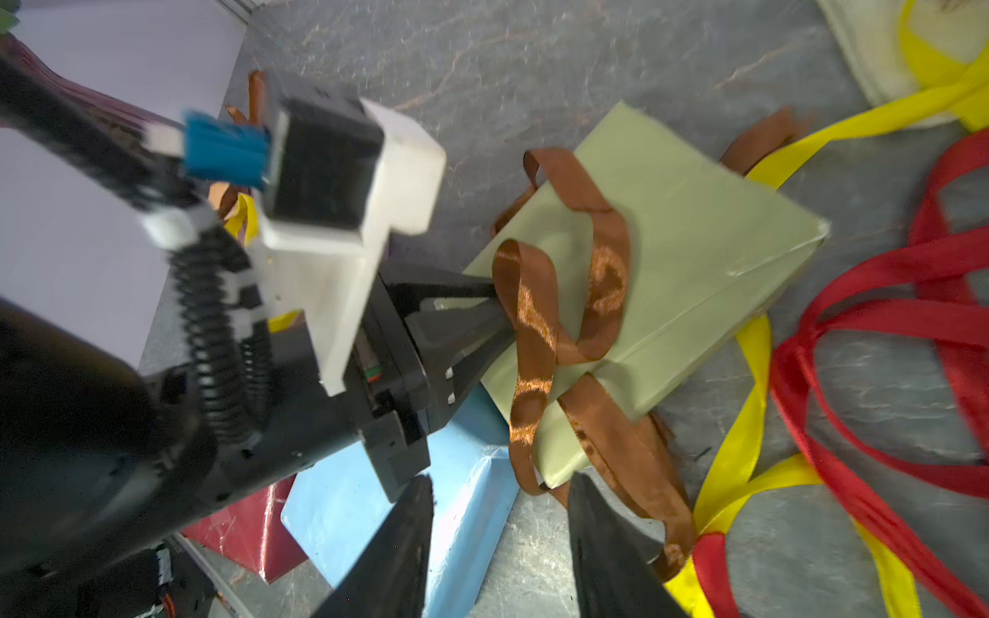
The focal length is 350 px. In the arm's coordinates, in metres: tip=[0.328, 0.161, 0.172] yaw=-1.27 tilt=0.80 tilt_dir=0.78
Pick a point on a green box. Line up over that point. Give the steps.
Green box: at (696, 241)
Where the gripper would land: (575, 448)
Offset right in the image ≈ 0.063 m
Offset up in the image ≈ 0.095 m
Image right, in the arm's axes = (cos(yaw), sin(yaw)) = (cos(-1.27), sin(-1.27)) = (0.296, -0.955)
Image up, in the arm's axes = (-sin(yaw), cos(yaw)) = (0.955, 0.296)
Move = offset right × image right + offset up × image up = 0.063 × (0.296, -0.955) + 0.095 × (0.955, 0.296) = (0.109, -0.032) m
Goal = tip + move = (0.328, 0.161) + (0.109, -0.032) = (0.437, 0.129) m
Length of the move = √(0.109² + (-0.032)²) = 0.114 m
Lined up before the move (within 0.02 m)? 0.114 ≥ 0.02, so no
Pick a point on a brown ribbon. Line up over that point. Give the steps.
Brown ribbon: at (535, 321)
Where the gripper would land: (575, 448)
Offset right in the image ≈ -0.008 m
Offset up in the image ≈ 0.057 m
Image right, in the arm's axes = (cos(yaw), sin(yaw)) = (cos(-1.27), sin(-1.27)) = (0.296, -0.955)
Image up, in the arm's axes = (-sin(yaw), cos(yaw)) = (0.955, 0.296)
Move = offset right × image right + offset up × image up = -0.008 × (0.296, -0.955) + 0.057 × (0.955, 0.296) = (0.052, 0.025) m
Goal = tip + move = (0.328, 0.161) + (0.052, 0.025) = (0.380, 0.186) m
Length of the move = √(0.052² + 0.025²) = 0.058 m
Lined up before the move (within 0.02 m)? 0.058 ≥ 0.02, so no
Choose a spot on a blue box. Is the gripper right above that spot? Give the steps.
Blue box: at (348, 508)
Where the gripper would land: (575, 448)
Offset right in the image ≈ -0.145 m
Offset up in the image ≈ -0.043 m
Image right, in the arm's axes = (cos(yaw), sin(yaw)) = (cos(-1.27), sin(-1.27)) = (0.296, -0.955)
Image up, in the arm's axes = (-sin(yaw), cos(yaw)) = (0.955, 0.296)
Move = offset right × image right + offset up × image up = -0.145 × (0.296, -0.955) + (-0.043) × (0.955, 0.296) = (-0.084, 0.126) m
Goal = tip + move = (0.328, 0.161) + (-0.084, 0.126) = (0.244, 0.287) m
Length of the move = √((-0.084)² + 0.126²) = 0.151 m
Lined up (within 0.02 m)? 0.151 ≥ 0.02, so no
